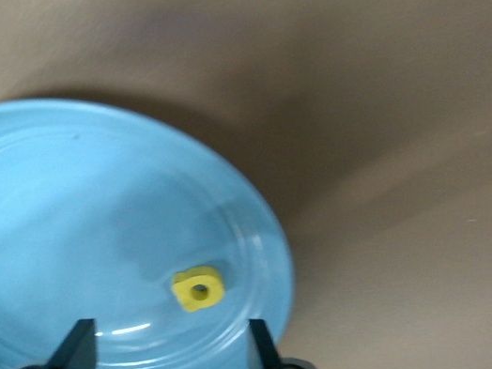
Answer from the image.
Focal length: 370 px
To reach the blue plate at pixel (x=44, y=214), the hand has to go left.
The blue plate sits 6.9 in from the camera.
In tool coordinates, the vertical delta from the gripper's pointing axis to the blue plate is 2.1 in up.
